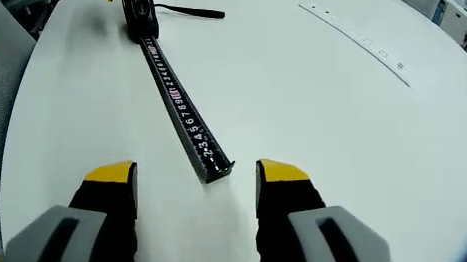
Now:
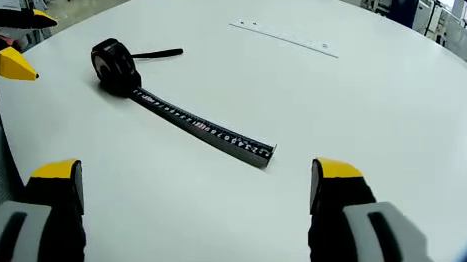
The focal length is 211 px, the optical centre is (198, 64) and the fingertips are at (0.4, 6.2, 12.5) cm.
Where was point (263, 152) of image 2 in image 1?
[214, 163]
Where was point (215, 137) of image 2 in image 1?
[178, 114]
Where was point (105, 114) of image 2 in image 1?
[110, 53]
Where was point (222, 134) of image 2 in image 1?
[188, 114]
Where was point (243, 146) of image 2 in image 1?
[198, 141]
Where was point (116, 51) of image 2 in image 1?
out of view
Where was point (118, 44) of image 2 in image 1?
out of view
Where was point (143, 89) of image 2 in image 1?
[156, 41]
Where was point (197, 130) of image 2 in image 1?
[168, 98]
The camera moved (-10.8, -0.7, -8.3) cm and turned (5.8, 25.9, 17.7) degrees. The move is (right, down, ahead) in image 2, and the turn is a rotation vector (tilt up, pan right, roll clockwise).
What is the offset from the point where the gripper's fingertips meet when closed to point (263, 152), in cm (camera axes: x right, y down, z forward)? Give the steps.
In image 1: (214, 163)
Lens distortion: large, but it has little effect on this depth
Corrected for the turn = (214, 163) rotated by (-5.8, -25.9, -17.7) degrees = (152, 200)
Shift in x = 152 - 263 = -111 px
Pixels from centre = 152 - 198 = -46 px
Depth = (focal length · move right - pixels from centre · move ahead) / shift = (211 · (-10.8) - (-46) · (-8.3)) / (-111) = (-2278.8 - 381.8) / (-111) = -2660.6 / (-111) = 24.0 cm
Right of the camera ≈ 8.2 cm
Down from the camera ≈ 11.1 cm
Offset = (right, down, depth) - fingertips = (8.2, 11.1, 24.0) - (0.4, 6.2, 12.5) = (7.8, 4.9, 11.5) cm
Between the fingers? no
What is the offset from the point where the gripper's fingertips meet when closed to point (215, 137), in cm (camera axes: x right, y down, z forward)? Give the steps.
In image 1: (178, 114)
Lens distortion: small
Corrected for the turn = (178, 114) rotated by (-5.8, -25.9, -17.7) degrees = (93, 167)
Shift in x = 93 - 215 = -122 px
Pixels from centre = 93 - 198 = -105 px
Depth = (focal length · move right - pixels from centre · move ahead) / shift = (211 · (-10.8) - (-105) · (-8.3)) / (-122) = (-2278.8 - 871.5) / (-122) = -3150.3 / (-122) = 25.8 cm
Right of the camera ≈ 2.2 cm
Down from the camera ≈ 9.4 cm
Offset = (right, down, depth) - fingertips = (2.2, 9.4, 25.8) - (0.4, 6.2, 12.5) = (1.8, 3.2, 13.3) cm
Between the fingers? no
